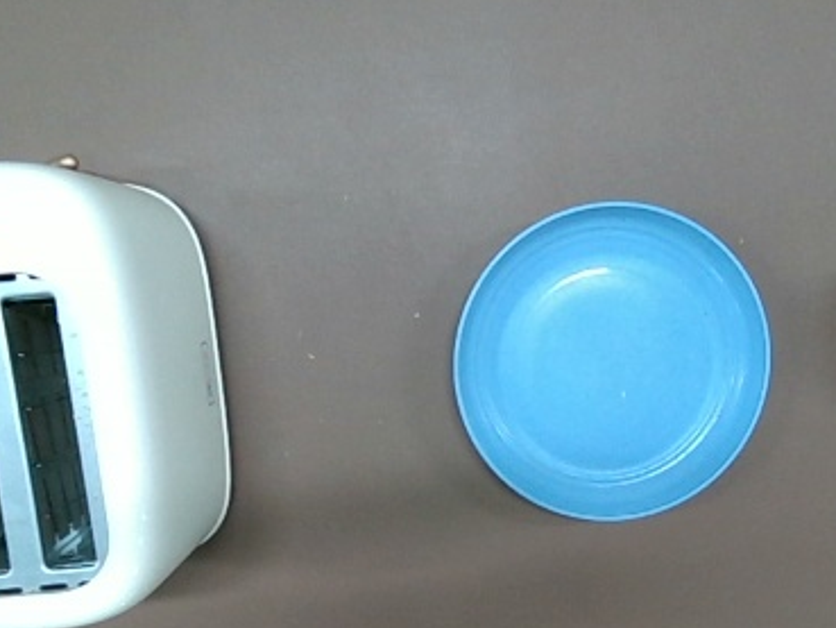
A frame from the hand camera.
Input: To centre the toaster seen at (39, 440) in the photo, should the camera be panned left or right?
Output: left
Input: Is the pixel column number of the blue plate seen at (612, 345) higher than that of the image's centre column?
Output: yes
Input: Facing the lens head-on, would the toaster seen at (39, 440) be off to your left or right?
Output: right
